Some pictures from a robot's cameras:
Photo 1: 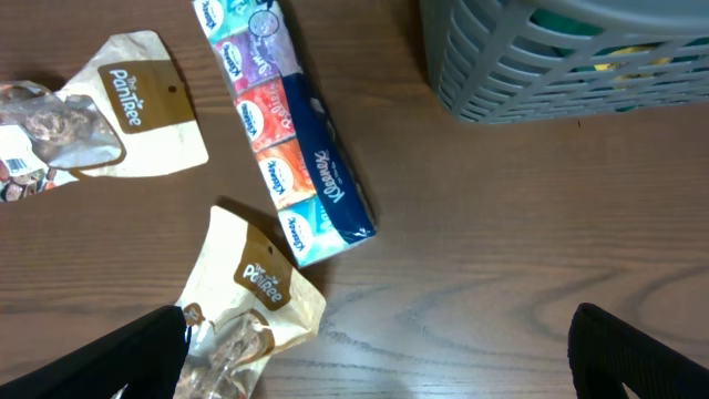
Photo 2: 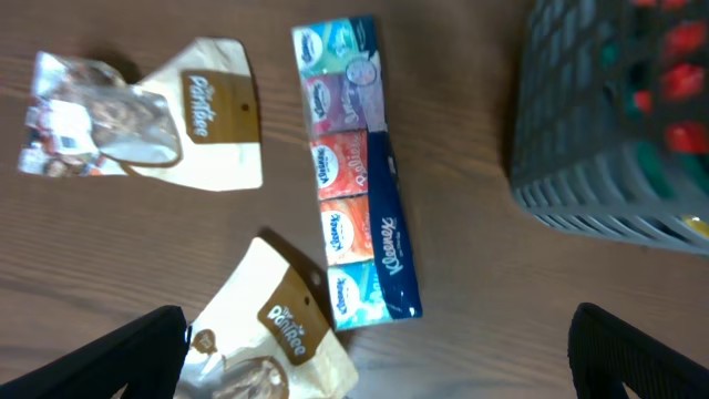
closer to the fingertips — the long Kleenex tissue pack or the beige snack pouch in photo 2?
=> The long Kleenex tissue pack.
